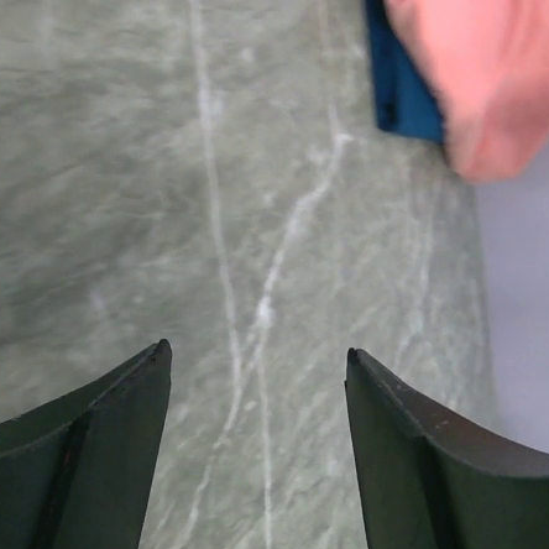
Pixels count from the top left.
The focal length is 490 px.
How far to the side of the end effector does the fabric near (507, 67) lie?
For the fabric near (507, 67): 19.6 centimetres right.

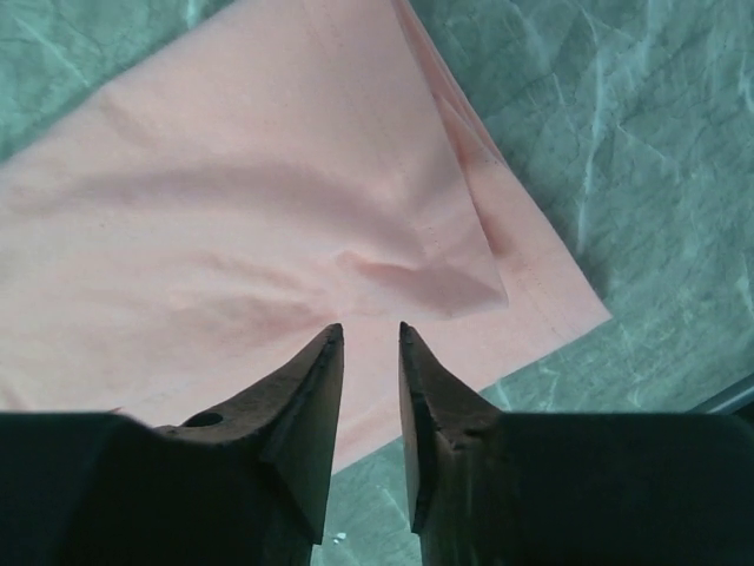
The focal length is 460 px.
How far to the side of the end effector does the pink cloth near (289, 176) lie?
For the pink cloth near (289, 176): 3.4 centimetres left.

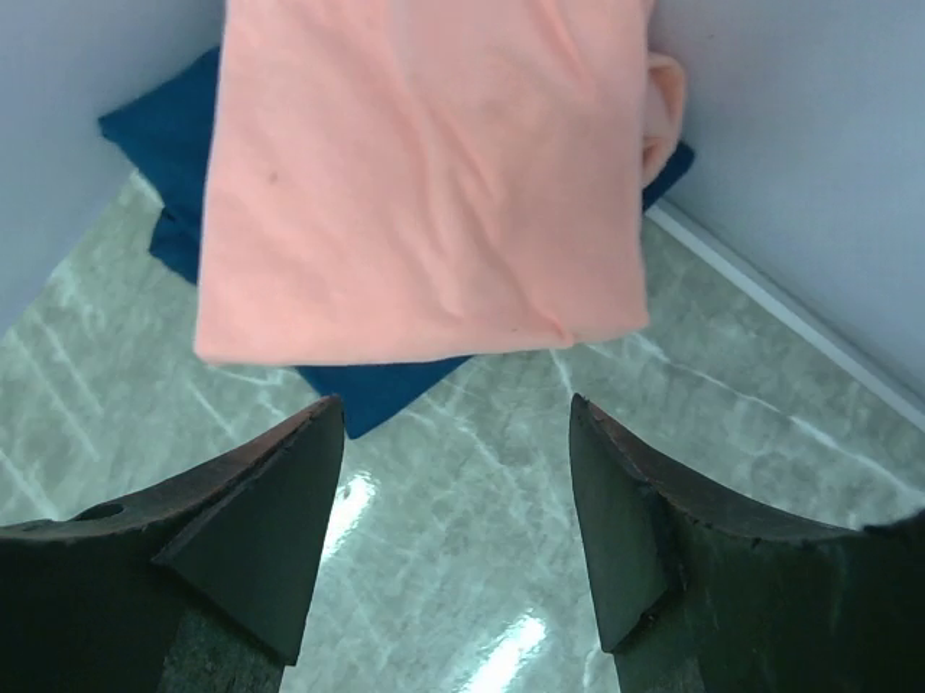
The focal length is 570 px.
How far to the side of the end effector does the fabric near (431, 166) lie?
For the fabric near (431, 166): 1.6 centimetres left.

